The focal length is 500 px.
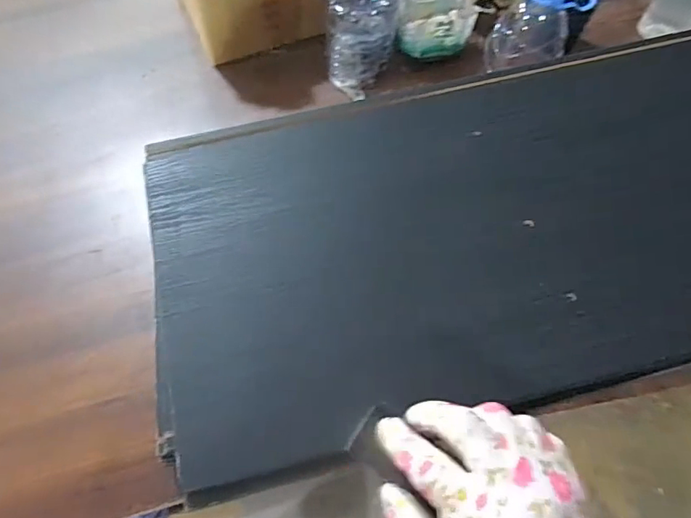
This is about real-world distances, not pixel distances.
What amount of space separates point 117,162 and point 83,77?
0.140m

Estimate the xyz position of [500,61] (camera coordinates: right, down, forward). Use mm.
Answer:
(199, -261, 666)

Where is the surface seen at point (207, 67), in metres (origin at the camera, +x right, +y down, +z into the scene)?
(-0.198, -0.276, 0.683)

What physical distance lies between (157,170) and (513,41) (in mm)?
481

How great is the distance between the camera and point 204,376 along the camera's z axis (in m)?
0.345

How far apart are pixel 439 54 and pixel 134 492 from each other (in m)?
0.628

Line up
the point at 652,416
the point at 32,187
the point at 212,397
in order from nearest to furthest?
the point at 212,397 < the point at 32,187 < the point at 652,416

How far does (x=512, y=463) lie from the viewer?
0.265 meters

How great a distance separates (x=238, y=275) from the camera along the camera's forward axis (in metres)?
0.379

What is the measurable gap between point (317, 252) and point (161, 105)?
389 mm

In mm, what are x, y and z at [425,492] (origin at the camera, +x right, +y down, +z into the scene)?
(38, 115, 268)

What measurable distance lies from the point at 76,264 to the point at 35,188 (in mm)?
121

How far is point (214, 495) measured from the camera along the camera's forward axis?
1.040ft

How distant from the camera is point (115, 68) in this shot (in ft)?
2.139

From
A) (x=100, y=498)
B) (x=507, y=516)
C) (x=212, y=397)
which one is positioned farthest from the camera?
(x=100, y=498)

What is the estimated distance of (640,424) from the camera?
1.252 m

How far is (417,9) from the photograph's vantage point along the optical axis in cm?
68.3

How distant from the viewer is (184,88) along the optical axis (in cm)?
66.8

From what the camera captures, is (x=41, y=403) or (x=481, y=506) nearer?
(x=481, y=506)

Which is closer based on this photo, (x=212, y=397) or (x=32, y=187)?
(x=212, y=397)

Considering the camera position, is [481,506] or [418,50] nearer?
[481,506]

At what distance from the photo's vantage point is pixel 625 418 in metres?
1.250

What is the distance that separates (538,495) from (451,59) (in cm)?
58.5
